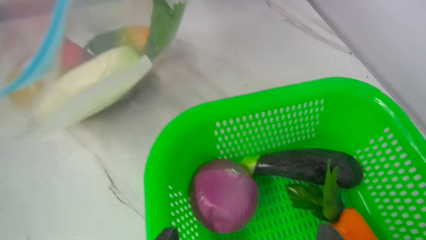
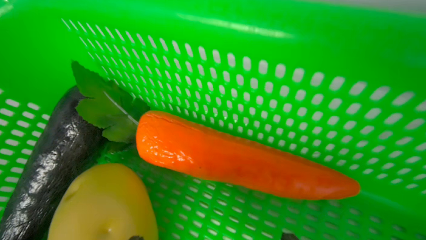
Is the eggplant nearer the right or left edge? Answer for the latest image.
left

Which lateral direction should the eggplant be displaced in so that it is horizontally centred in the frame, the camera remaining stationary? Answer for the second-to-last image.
left

